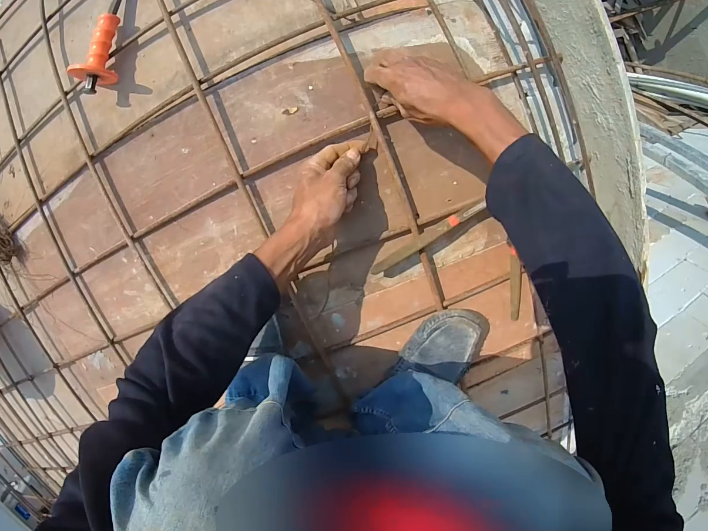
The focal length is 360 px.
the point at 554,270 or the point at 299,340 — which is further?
the point at 299,340

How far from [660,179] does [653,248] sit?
108.1cm

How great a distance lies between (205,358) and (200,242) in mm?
210

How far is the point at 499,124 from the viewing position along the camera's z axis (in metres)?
0.289

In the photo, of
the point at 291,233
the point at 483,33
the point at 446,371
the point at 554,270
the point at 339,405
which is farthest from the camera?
the point at 339,405

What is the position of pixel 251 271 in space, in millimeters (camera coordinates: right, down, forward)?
(-98, 6, 335)

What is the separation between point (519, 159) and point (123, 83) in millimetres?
491

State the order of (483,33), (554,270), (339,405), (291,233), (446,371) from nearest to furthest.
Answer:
(554,270) → (291,233) → (483,33) → (446,371) → (339,405)

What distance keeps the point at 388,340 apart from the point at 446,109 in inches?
13.60

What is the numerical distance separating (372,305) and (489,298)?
184mm

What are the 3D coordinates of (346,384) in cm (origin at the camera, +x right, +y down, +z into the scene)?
(-1.0, 18.8, 55.3)

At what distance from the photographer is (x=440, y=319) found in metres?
0.481

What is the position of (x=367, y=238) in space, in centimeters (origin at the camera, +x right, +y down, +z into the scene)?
(1.8, -3.5, 47.5)

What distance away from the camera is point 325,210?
364mm

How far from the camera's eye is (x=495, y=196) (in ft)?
1.001

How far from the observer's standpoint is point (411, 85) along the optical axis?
1.073 ft

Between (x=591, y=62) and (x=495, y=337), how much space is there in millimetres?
441

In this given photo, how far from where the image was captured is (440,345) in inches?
19.23

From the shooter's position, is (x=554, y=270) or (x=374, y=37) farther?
(x=374, y=37)

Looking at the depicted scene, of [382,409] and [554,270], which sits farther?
[382,409]

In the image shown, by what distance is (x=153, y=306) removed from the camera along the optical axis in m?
0.482

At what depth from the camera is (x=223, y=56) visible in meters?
0.383

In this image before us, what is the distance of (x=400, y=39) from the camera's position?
0.394 m
